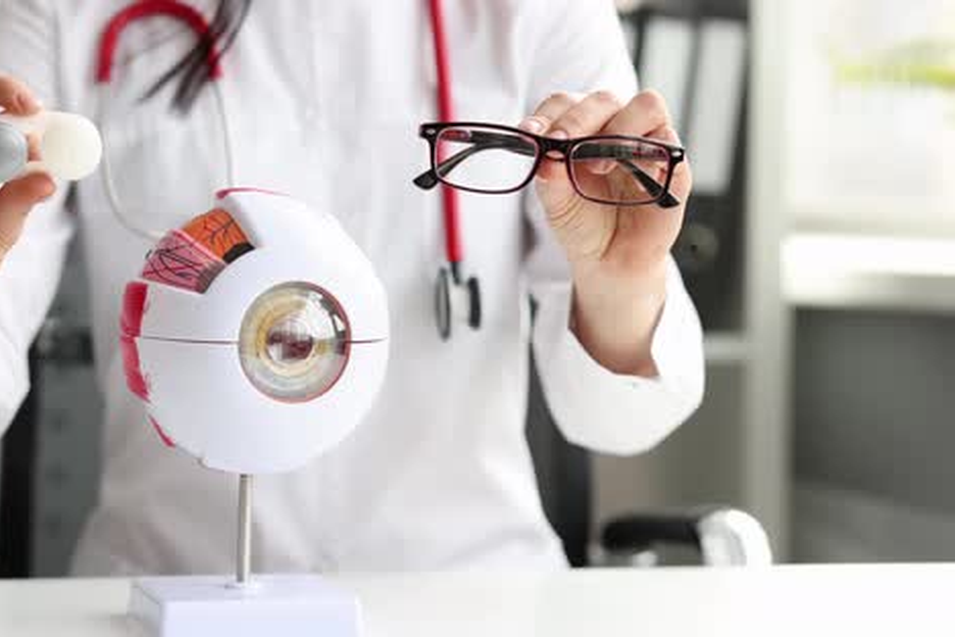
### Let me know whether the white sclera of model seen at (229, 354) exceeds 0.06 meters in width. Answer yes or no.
yes

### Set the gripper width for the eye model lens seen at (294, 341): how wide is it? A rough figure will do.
Roughly 0.06 meters.

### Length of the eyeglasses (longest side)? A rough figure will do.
Maybe 0.13 meters.

